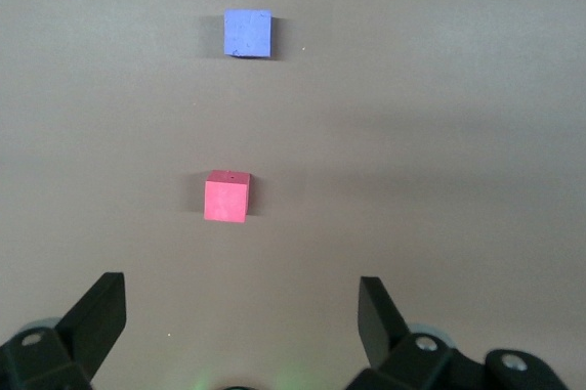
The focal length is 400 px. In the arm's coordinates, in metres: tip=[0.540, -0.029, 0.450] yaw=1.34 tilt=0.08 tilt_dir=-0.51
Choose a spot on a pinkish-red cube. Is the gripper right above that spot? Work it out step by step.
Pinkish-red cube: at (226, 187)
Going straight down, the gripper lands at: (267, 140)
Gap right in the picture ≈ -0.058 m
Gap up in the picture ≈ -0.060 m
Picture right, in the arm's axes = (cos(yaw), sin(yaw)) = (cos(1.34), sin(1.34)) = (0.229, 0.973)
Picture up, in the arm's axes = (-sin(yaw), cos(yaw)) = (-0.973, 0.229)
Move = gap right × picture right + gap up × picture up = -0.058 × (0.229, 0.973) + (-0.060) × (-0.973, 0.229) = (0.045, -0.070) m
Target = tip + move = (0.540, -0.029) + (0.045, -0.070) = (0.585, -0.099) m
Length of the move = √(0.045² + (-0.070)²) = 0.083 m
Lined up (within 0.02 m)? 0.083 ≥ 0.02, so no
